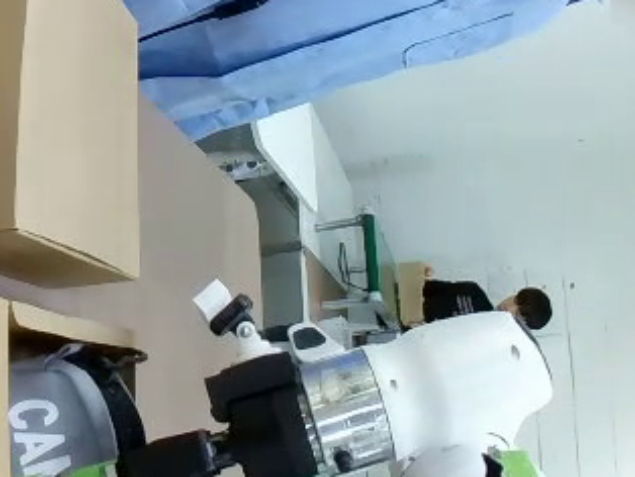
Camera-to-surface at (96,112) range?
1.7 ft

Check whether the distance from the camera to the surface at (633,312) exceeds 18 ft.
no

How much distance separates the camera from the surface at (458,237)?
13.3 ft

